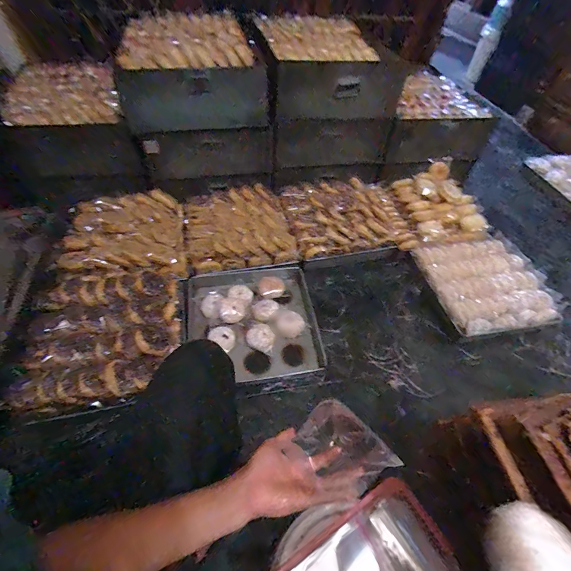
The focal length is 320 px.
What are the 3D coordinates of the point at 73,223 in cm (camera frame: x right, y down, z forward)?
(-80.7, -23.5, 121.2)

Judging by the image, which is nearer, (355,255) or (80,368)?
(80,368)

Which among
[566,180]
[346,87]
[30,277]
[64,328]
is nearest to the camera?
[64,328]

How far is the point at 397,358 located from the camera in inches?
42.04

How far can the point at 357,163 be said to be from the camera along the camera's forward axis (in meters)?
1.507

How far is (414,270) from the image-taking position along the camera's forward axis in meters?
1.251

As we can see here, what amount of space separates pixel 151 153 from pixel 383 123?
987 millimetres

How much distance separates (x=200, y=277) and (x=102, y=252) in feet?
1.099

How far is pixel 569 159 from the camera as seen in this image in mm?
1813

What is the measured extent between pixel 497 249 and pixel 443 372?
22.82 inches

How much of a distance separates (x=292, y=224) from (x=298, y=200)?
0.150 m

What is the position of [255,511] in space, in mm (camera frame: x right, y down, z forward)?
(-33, 242, 341)

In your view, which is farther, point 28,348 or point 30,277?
point 30,277

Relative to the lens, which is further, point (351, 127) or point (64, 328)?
point (351, 127)

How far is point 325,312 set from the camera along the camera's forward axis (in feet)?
3.793

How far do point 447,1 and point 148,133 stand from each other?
1656 mm

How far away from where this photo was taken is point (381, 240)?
127.0 centimetres

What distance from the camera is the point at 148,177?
50.62 inches

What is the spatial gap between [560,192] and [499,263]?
36.35 inches

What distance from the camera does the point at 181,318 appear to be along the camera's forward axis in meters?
1.010

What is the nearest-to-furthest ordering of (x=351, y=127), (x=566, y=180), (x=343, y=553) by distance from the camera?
(x=343, y=553), (x=351, y=127), (x=566, y=180)

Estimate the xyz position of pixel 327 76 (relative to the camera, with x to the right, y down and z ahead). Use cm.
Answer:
(15.9, -79.2, 121.0)

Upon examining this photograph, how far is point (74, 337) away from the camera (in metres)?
0.886
